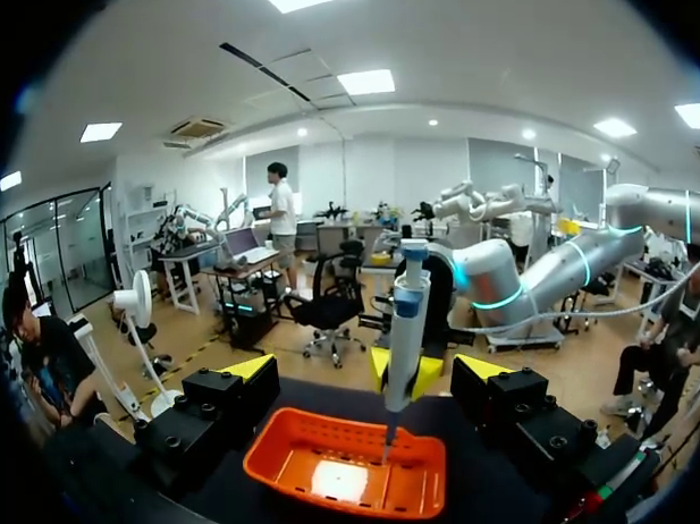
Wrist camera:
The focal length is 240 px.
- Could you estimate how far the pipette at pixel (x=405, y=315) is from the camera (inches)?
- 6.3 in
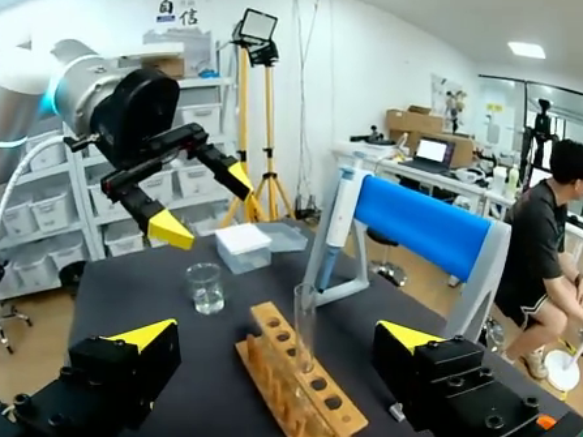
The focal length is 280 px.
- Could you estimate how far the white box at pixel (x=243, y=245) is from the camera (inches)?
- 24.6 in
